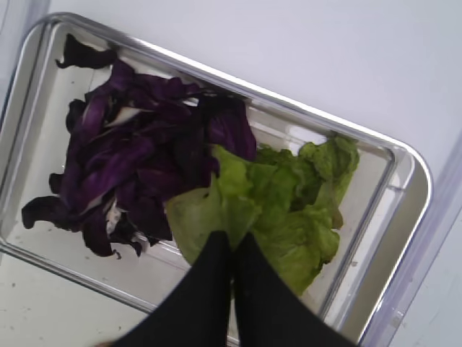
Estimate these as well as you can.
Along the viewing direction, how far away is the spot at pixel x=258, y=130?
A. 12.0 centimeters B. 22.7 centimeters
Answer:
B
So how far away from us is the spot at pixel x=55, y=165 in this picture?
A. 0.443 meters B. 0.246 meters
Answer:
B
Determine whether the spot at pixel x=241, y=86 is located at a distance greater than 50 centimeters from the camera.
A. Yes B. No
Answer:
B
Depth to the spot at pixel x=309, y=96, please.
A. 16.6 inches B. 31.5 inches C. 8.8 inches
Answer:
C
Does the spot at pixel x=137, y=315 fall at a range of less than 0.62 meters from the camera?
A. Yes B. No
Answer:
A
